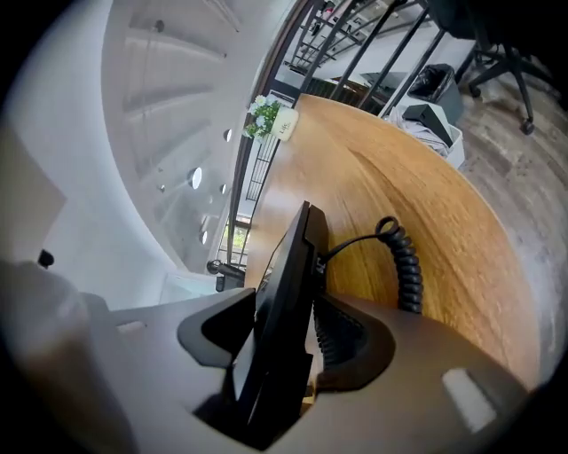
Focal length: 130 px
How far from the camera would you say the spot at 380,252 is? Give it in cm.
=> It's roughly 9.0 cm from the lens.
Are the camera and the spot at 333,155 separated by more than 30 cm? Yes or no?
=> No.
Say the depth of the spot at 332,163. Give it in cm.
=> Roughly 17.3 cm from the viewpoint.
